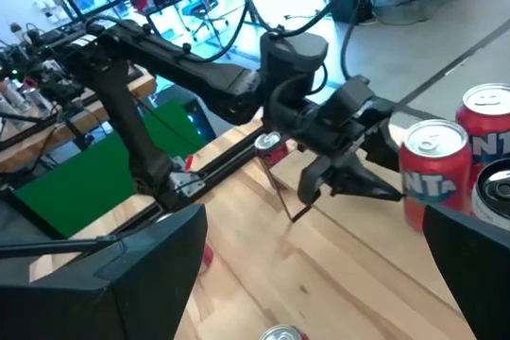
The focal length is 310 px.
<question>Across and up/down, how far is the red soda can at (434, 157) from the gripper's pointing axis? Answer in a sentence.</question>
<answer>The sideways and vertical offset from the gripper's axis to the red soda can at (434, 157) is 113 mm right and 30 mm down.</answer>
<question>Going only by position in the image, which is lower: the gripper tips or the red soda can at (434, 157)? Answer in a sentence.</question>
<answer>In the image, the gripper tips appear lower than the red soda can at (434, 157).</answer>
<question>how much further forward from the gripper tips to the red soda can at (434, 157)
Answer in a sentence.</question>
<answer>Moving straight along its axis, the tool tip reaches the level of the red soda can at (434, 157) after 160 mm.</answer>
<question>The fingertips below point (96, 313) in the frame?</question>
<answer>No.</answer>
